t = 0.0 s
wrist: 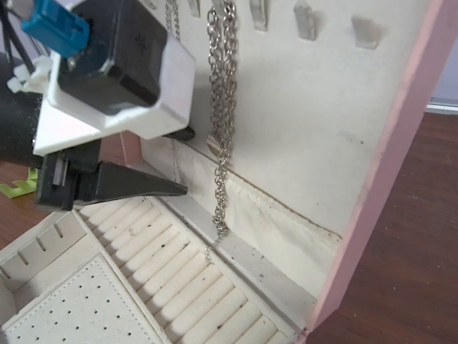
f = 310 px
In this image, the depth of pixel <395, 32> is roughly 132 mm.
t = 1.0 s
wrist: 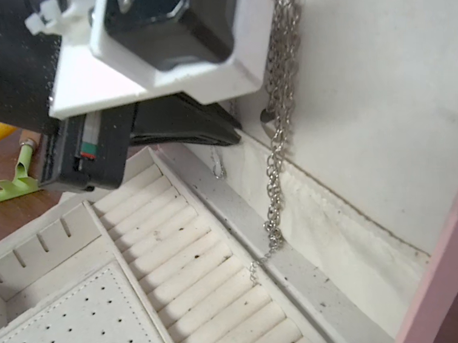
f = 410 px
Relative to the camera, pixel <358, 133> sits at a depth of 187 mm.
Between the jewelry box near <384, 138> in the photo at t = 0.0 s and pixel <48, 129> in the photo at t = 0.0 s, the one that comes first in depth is the jewelry box near <384, 138> in the photo at t = 0.0 s.
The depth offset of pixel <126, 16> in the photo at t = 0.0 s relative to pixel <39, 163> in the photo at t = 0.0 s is -66 mm.
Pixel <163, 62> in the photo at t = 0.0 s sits 129 mm from the camera.
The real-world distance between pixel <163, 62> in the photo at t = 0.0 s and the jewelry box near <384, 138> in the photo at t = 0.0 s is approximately 87 mm.
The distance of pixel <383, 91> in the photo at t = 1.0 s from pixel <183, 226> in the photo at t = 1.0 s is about 181 mm.
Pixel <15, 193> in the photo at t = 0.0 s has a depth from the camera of 430 mm.
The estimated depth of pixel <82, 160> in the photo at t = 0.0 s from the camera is 182 mm.
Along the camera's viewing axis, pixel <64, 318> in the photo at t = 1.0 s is 260 mm out.
